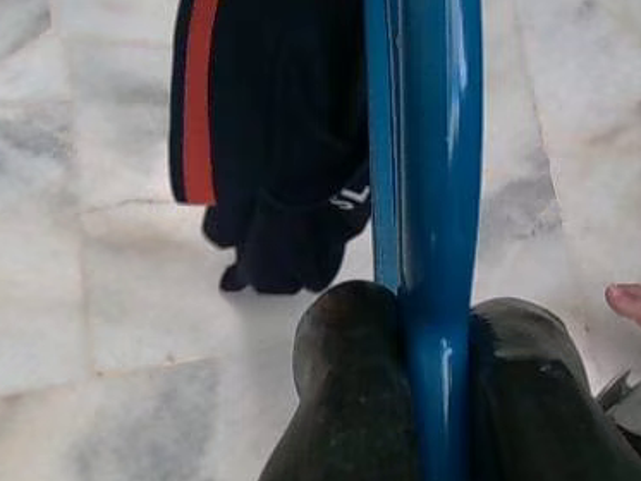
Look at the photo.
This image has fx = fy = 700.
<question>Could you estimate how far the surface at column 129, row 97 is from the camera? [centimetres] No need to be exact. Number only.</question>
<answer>92</answer>
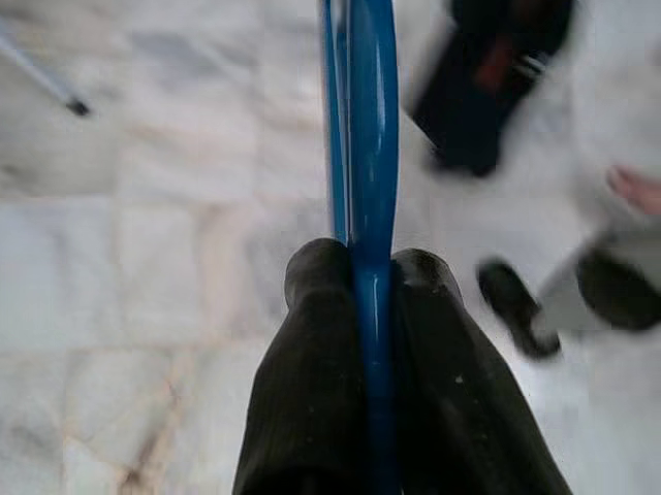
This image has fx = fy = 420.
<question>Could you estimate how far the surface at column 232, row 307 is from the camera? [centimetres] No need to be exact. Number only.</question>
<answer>76</answer>
